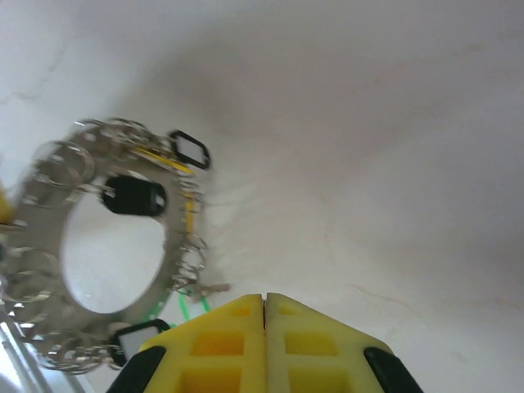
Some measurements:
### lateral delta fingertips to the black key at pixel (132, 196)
I'd say 8.3 cm left.

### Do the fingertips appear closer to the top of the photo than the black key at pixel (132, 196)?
No.

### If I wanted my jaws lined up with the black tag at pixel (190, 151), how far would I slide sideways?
5.7 cm left.

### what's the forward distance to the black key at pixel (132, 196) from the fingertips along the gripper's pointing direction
11.1 cm ahead.

